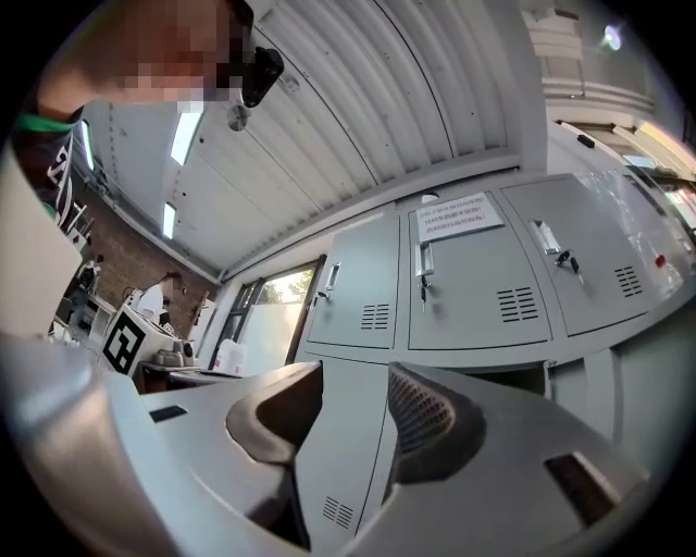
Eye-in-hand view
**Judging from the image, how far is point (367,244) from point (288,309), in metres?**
approximately 1.842 m

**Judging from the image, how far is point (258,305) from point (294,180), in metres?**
approximately 2.166 m

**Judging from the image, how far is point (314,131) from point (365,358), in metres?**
approximately 1.678 m

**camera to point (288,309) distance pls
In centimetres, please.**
approximately 207.6 cm

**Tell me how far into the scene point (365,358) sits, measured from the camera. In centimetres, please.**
approximately 33.3 cm

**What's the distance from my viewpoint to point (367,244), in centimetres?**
approximately 53.9 cm

